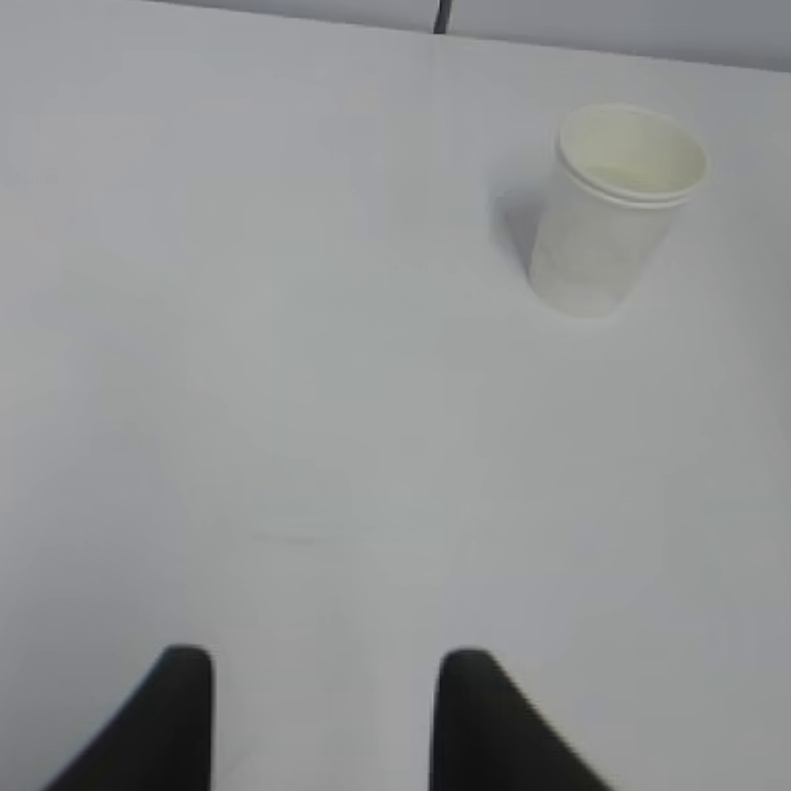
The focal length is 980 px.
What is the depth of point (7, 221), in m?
0.512
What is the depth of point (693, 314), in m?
0.522
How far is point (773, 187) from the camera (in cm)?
60.3
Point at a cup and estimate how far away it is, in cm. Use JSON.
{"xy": [629, 165], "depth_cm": 50.7}
